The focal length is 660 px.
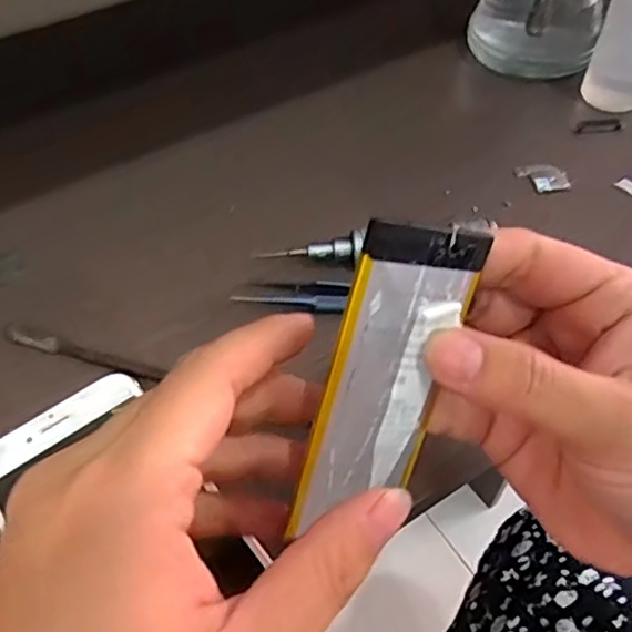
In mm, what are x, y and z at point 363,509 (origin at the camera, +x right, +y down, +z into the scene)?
(11, 46, 157)

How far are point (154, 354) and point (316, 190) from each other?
5.21 inches

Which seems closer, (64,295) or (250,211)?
(64,295)

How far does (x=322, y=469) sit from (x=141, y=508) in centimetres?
6.8

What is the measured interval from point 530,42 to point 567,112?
0.058m

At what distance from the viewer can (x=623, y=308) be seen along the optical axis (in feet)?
0.599

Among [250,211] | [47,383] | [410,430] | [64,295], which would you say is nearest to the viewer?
[410,430]

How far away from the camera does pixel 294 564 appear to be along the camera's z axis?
0.147 metres

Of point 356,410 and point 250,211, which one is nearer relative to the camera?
point 356,410

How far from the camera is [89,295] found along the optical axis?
11.84 inches

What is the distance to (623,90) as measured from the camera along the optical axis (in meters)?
0.378

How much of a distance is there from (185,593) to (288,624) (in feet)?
0.078

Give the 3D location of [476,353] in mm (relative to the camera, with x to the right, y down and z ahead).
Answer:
(43, 10, 176)

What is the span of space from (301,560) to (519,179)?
26.0 cm

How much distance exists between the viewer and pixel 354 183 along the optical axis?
1.182ft

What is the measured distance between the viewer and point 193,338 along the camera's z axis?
0.933 ft

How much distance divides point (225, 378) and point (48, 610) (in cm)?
5.8

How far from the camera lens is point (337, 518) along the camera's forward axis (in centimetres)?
15.4

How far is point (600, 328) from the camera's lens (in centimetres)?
18.6

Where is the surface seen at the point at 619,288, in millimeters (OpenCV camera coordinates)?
(84, -8, 183)

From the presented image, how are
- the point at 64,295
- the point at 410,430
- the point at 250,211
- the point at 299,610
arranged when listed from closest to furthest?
the point at 299,610 < the point at 410,430 < the point at 64,295 < the point at 250,211

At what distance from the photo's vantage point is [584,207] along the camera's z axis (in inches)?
13.26

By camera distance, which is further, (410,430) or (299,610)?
(410,430)
